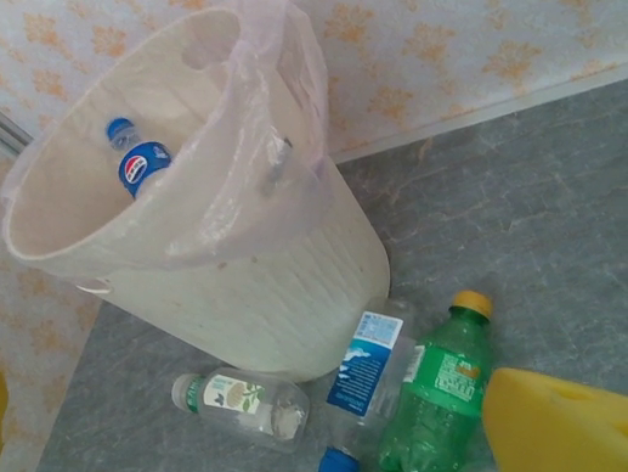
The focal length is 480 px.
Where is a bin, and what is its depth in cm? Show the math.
Location: (254, 277)
Edges: (154, 324), (304, 15)
Apparent size = sqrt((304 - 154)^2 + (324 - 15)^2) = 343 px
Actual size: about 26.3 cm
Depth = focal length * actual size / apparent size = 480 * 26.3 / 343 = 36.8 cm
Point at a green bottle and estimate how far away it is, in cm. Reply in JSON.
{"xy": [435, 411], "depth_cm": 35.2}
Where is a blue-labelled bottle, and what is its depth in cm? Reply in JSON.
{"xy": [139, 162], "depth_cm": 47.4}
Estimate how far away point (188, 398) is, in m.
0.517
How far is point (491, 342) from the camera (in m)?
0.407
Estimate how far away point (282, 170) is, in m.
0.293
